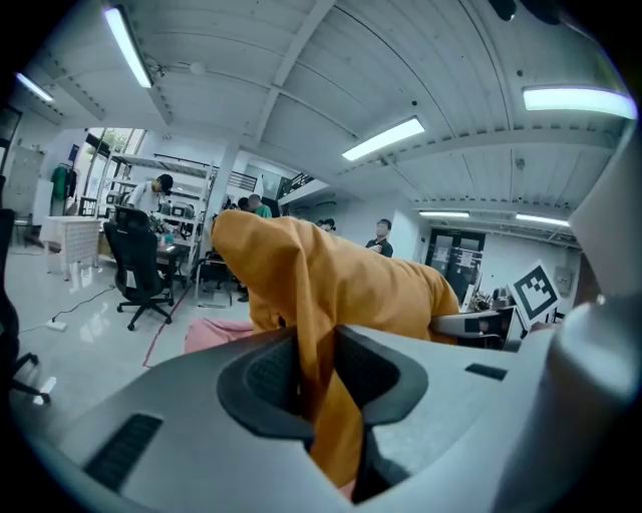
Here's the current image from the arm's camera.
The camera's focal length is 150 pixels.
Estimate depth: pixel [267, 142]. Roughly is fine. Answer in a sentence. The z-distance from the camera to pixel [267, 142] is 101 in.
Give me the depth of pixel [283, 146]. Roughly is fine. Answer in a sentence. Relative to the camera, pixel [283, 146] sits at a depth of 106 in.
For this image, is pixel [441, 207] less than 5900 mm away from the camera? yes
